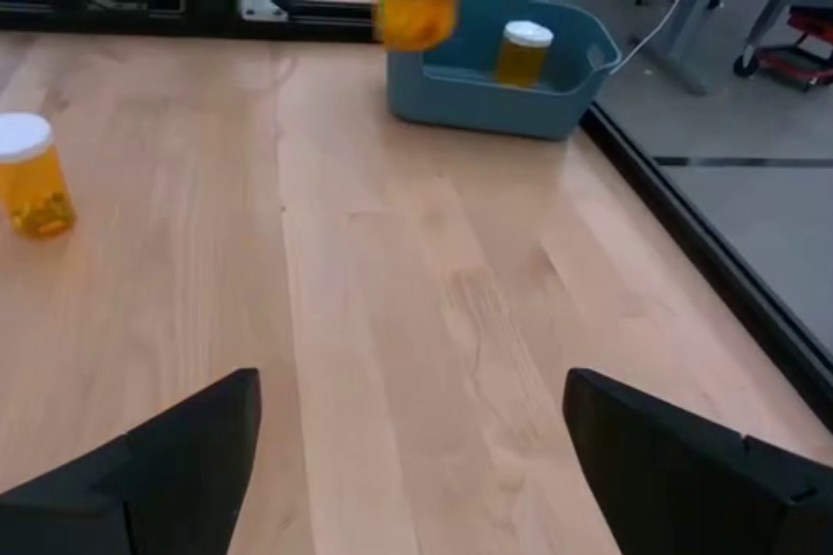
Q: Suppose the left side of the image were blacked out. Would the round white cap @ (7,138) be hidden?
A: yes
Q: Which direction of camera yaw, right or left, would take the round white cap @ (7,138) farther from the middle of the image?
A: right
